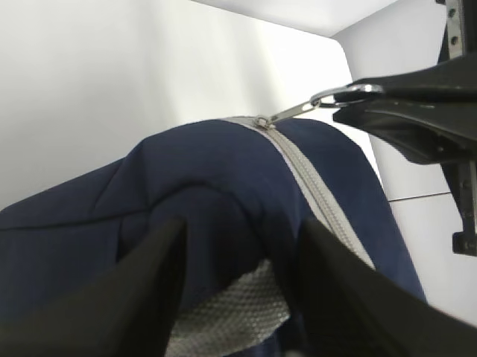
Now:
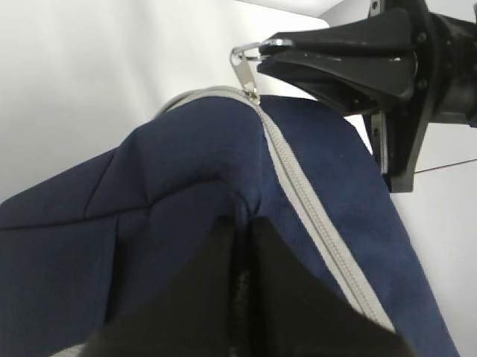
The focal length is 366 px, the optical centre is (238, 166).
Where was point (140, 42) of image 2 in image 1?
[158, 57]
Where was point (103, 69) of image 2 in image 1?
[122, 83]
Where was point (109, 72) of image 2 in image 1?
[127, 86]
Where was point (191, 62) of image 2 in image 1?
[207, 79]
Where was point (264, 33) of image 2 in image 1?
[278, 52]
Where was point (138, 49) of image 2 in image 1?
[156, 64]
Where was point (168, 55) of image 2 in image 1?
[185, 71]
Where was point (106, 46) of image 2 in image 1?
[126, 61]
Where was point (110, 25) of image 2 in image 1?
[130, 40]
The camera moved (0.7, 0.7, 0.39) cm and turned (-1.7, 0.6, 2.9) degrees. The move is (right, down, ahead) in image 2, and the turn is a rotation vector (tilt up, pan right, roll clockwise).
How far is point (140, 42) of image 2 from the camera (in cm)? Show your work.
Same point in image 1: (158, 57)
Lens distortion: small
With the camera's turn undone = (158, 57) rotated by (1.7, -0.6, -2.9) degrees = (147, 49)
Disparity in x = 147 - 140 = 7 px, too small to triangulate
Depth by eye: about 39.4 cm
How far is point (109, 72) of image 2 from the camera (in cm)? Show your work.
Same point in image 1: (127, 86)
Lens distortion: small
With the camera's turn undone = (127, 86) rotated by (1.7, -0.6, -2.9) degrees = (118, 80)
Disparity in x = 118 - 109 = 9 px, too small to triangulate
Depth by eye: about 35.8 cm
